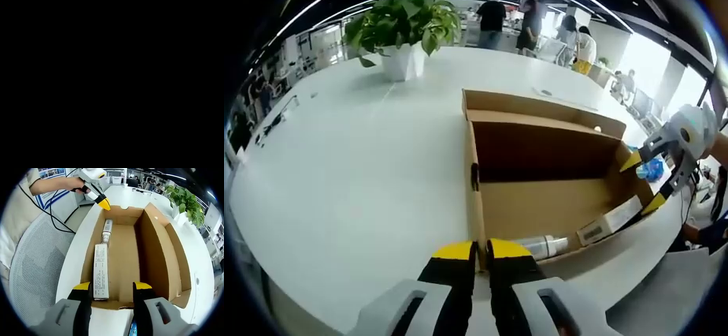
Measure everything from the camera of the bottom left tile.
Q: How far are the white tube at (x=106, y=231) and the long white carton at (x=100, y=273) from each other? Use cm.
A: 15.1 centimeters
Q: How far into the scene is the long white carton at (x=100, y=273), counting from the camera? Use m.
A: 0.133 meters
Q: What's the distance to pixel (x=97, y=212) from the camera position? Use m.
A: 0.365 meters
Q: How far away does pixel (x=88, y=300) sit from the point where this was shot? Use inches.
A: 2.8 inches
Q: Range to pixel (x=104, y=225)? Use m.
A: 0.257 meters
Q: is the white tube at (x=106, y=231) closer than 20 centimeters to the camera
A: no
